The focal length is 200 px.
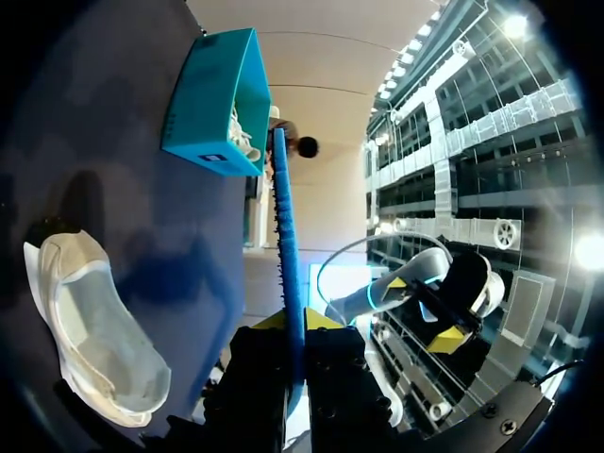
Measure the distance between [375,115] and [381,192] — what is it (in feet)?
10.16

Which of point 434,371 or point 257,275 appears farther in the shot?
point 434,371

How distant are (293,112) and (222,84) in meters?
2.29

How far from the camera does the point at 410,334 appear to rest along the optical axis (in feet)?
16.41

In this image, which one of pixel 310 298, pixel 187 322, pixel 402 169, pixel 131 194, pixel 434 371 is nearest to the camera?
pixel 131 194

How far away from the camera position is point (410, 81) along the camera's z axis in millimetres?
4422

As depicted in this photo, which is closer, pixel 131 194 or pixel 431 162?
pixel 131 194

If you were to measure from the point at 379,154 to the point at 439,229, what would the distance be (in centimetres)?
399.6

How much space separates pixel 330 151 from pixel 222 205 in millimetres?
2204

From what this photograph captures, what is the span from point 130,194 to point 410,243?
6.78 metres

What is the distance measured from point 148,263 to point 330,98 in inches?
96.66

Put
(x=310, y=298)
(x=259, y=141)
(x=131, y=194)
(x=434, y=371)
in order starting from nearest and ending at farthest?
(x=131, y=194) → (x=259, y=141) → (x=310, y=298) → (x=434, y=371)

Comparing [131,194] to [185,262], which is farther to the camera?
[185,262]

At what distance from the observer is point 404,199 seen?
6.14 m

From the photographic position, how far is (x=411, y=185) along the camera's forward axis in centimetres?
573.3

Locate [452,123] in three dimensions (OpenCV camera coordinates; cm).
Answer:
(398.3, -283.0, 348.4)

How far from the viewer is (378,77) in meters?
1.54

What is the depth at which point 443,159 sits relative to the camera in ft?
13.12

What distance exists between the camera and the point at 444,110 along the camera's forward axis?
3.63 meters

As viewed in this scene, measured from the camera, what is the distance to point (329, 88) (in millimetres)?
1873

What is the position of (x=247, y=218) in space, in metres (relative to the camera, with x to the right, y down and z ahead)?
(-0.507, -0.126, 1.892)

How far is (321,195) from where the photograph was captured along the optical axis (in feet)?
7.94

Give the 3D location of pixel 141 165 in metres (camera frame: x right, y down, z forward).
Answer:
(-0.259, -0.107, 0.235)
